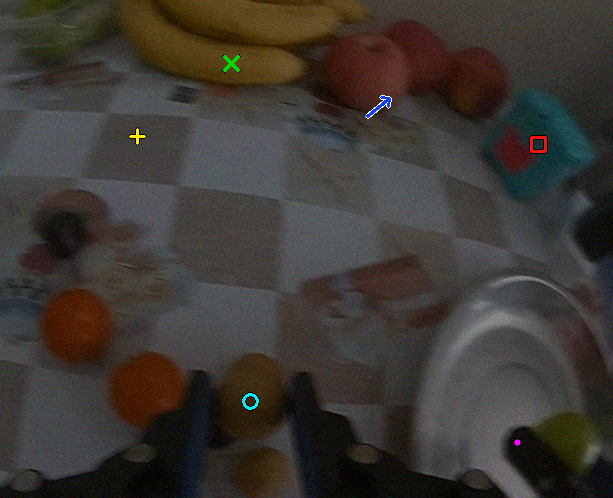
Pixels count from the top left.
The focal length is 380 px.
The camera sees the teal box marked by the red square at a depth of 11.3 inches.
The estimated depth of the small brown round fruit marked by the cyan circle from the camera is 4.5 inches.
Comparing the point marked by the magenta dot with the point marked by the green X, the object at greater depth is the point marked by the green X.
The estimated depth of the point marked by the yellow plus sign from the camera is 9.3 inches.
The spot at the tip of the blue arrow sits 11.6 inches from the camera.
